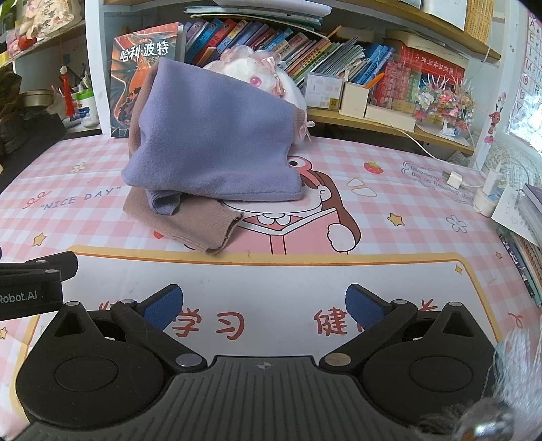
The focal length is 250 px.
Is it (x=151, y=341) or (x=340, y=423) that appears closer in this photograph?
(x=340, y=423)

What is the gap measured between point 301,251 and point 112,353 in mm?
223

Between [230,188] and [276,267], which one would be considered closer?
[276,267]

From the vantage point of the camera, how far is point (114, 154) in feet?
1.345

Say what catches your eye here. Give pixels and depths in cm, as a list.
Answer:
- purple cuff (164, 205): 28.1 cm
- brown ribbed cuff (217, 231): 26.0 cm
- white plush toy (257, 73): 35.8 cm

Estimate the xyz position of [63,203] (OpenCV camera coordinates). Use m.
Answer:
(-0.303, -0.034, 0.298)

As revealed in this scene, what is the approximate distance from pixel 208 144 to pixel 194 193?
0.063 m

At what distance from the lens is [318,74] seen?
46.0 centimetres

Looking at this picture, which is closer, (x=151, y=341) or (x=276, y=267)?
(x=151, y=341)

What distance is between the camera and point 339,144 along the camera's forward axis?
46.6 centimetres

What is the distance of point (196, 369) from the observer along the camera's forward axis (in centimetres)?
5.4

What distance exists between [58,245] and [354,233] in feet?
1.198

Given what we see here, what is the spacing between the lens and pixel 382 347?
0.202ft

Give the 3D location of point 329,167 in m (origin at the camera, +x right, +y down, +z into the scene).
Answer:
(0.110, -0.096, 0.396)

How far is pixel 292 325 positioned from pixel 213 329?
6.5 cm

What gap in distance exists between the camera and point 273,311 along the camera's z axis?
207mm

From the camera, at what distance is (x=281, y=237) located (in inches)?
10.71

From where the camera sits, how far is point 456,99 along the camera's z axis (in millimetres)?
420
